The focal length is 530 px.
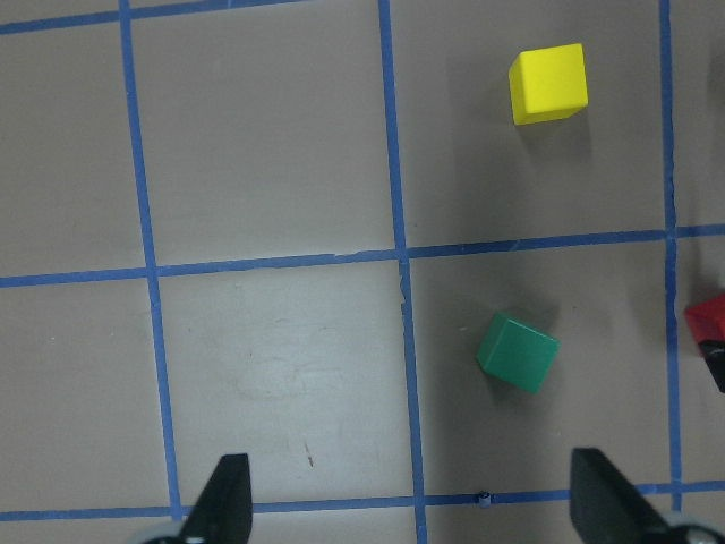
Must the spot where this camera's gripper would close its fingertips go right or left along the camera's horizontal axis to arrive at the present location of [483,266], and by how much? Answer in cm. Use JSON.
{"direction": "right", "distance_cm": 9.6}

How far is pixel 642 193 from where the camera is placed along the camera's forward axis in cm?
46.9

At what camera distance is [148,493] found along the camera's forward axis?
20.47 inches

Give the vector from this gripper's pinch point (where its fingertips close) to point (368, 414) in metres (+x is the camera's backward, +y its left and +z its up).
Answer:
(-0.340, 0.009, -0.076)

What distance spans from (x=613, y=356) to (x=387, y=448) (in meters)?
0.226

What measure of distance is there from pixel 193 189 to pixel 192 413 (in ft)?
0.705

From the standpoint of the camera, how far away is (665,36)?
0.457 m

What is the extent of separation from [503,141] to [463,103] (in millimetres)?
49

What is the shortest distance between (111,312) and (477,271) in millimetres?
351

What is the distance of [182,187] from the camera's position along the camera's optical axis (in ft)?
1.617

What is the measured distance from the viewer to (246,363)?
50.4 cm

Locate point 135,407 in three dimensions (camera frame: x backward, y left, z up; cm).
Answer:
(-51.4, 22.5, -13.0)

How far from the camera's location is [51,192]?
19.70 inches

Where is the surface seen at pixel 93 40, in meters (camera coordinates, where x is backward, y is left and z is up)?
(-0.486, 0.252, 0.217)

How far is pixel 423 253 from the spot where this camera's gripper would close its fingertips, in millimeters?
336

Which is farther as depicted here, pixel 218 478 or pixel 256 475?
pixel 256 475

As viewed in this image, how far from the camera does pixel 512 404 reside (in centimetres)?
49.2

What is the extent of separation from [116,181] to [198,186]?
0.080 m

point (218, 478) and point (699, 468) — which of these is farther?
point (699, 468)

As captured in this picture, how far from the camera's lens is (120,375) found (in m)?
0.512

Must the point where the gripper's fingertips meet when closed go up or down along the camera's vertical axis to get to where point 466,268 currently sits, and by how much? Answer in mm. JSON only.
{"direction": "up", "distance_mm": 63}

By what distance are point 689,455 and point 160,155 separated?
1.858ft

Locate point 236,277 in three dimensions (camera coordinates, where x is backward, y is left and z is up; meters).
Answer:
(-0.497, 0.122, -0.003)

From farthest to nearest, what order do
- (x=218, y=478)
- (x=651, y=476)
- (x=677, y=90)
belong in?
1. (x=651, y=476)
2. (x=677, y=90)
3. (x=218, y=478)

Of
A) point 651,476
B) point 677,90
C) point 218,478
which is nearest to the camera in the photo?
point 218,478

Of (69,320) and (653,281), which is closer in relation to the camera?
(653,281)

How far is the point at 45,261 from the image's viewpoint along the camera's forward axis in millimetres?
506
